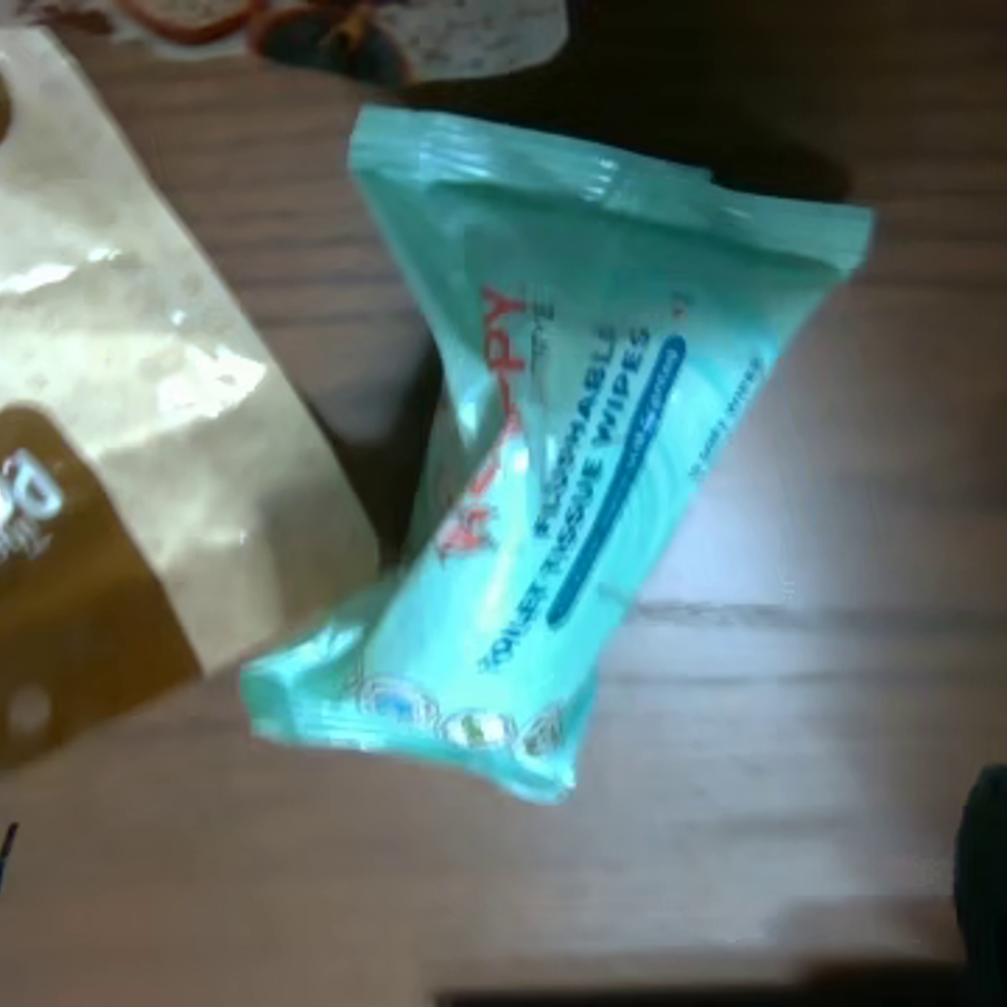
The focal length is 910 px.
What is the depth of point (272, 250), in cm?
16.7
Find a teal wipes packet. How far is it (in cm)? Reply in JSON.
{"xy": [560, 476], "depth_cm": 13.3}
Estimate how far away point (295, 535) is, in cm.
18.5
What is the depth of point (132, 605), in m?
0.185
